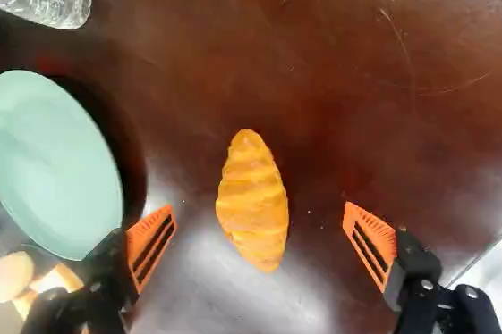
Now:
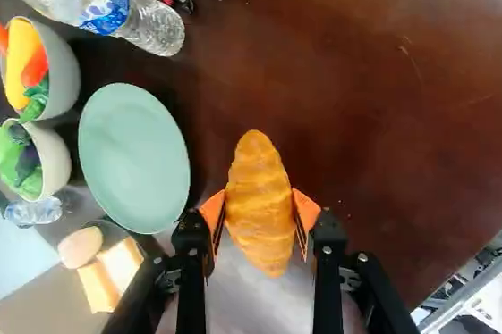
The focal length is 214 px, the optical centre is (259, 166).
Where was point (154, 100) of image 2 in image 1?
[58, 89]
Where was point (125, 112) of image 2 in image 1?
[29, 107]
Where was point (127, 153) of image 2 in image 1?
[41, 161]
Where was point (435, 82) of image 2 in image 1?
[423, 56]
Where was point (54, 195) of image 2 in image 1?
out of view
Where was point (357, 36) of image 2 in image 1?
out of view
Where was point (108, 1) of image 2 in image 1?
out of view
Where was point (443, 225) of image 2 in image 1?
[430, 234]
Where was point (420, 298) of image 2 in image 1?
hidden
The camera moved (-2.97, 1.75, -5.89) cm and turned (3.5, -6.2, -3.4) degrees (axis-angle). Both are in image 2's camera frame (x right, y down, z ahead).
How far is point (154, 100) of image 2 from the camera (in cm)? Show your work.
Same point in image 1: (58, 89)
Lens distortion: small
Corrected for the turn = (58, 89) rotated by (-3.5, 6.2, 3.4) degrees = (105, 99)
Parallax in x = 105 − 154 = -49 px
Pixels from centre = 105 − 259 = -154 px
Depth = (focal length × move right − pixels from centre × move ahead) / parallax = (214 × (-2.97) − (-154) × (-5.89)) / (-49) = (-635.58 − 907.06) / (-49) = -1542.64 / (-49) = 31.5 cm
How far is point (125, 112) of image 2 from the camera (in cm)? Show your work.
Same point in image 1: (29, 107)
Lens distortion: too large to triangulate
Depth ≈ 34.3 cm
